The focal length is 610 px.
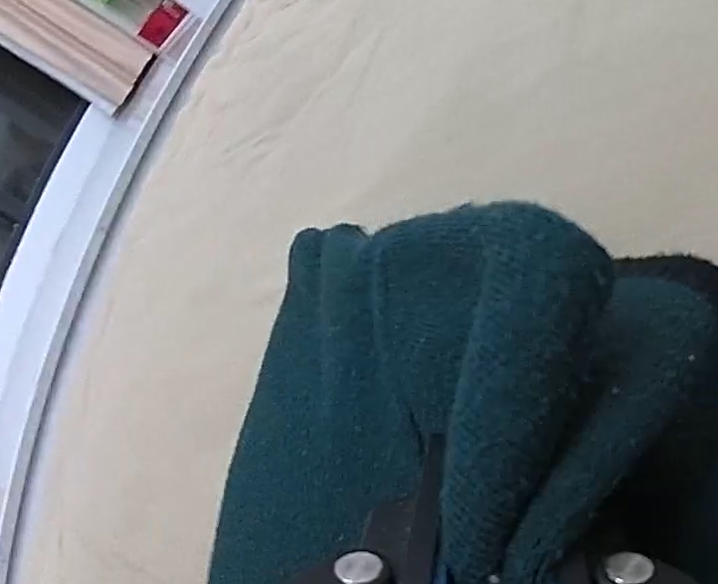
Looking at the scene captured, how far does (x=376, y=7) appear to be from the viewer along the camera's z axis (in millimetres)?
536

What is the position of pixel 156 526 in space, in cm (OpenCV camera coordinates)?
(-15.7, 17.0, 41.6)

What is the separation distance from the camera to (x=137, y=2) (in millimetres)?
2305

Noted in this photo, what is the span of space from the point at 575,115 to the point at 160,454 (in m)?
0.383

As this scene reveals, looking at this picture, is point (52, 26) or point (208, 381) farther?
point (52, 26)

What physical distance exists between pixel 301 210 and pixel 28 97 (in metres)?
2.543

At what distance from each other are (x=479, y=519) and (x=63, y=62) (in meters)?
2.743

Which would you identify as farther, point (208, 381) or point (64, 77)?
point (64, 77)

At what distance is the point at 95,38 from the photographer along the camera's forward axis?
2306mm

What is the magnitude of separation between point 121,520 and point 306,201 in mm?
308

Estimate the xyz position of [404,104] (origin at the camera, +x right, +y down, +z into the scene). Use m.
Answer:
(0.028, -0.127, 0.402)

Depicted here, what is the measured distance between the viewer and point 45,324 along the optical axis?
1.916m

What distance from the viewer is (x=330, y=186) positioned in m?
0.426

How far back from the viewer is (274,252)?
0.446 m

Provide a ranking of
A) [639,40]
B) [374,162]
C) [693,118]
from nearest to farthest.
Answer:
[693,118]
[639,40]
[374,162]

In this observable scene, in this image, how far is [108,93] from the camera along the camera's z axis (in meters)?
2.397

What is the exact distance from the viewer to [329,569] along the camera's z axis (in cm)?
8.2
